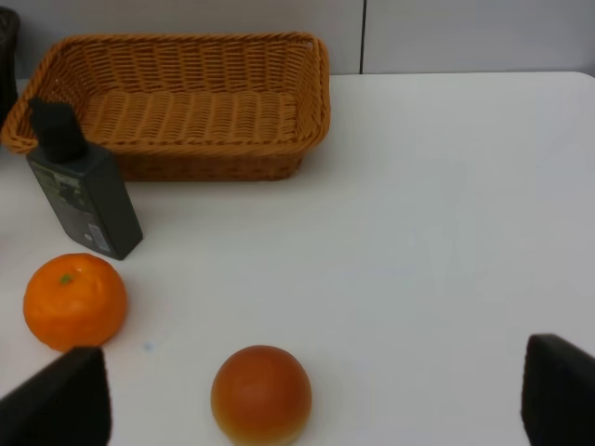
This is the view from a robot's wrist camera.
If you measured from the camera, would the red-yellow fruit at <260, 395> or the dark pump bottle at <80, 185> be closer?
red-yellow fruit

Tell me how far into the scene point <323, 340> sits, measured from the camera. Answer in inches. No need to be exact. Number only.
17

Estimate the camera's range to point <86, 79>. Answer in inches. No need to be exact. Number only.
25

